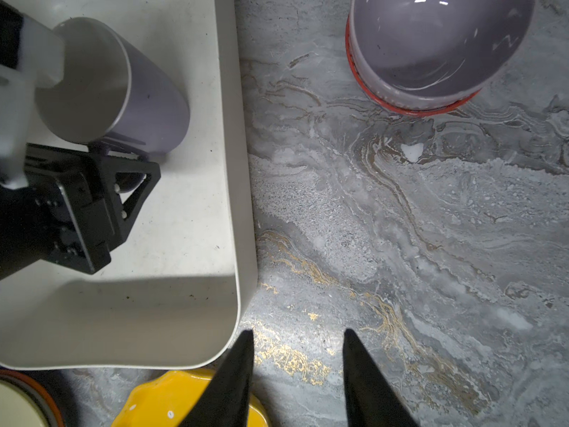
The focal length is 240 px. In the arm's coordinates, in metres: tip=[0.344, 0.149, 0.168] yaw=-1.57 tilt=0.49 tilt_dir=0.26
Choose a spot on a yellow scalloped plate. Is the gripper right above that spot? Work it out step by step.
Yellow scalloped plate: at (158, 404)
Where the gripper would land: (315, 259)
Error right in the image ~ -0.174 m
Error up in the image ~ -0.154 m
Image right, in the arm's axes = (cos(yaw), sin(yaw)) = (cos(-1.57), sin(-1.57)) = (0.001, -1.000)
Image up, in the arm's axes = (-sin(yaw), cos(yaw)) = (1.000, 0.001)
Move = error right * image right + error up * image up = -0.174 * (0.001, -1.000) + (-0.154) * (1.000, 0.001) = (-0.154, 0.174) m
Goal = tip + move = (0.344, 0.149) + (-0.154, 0.174) = (0.190, 0.323) m
Length of the move = sqrt((-0.154)**2 + 0.174**2) = 0.232 m
Lined up (within 0.02 m)? 0.232 >= 0.02, so no
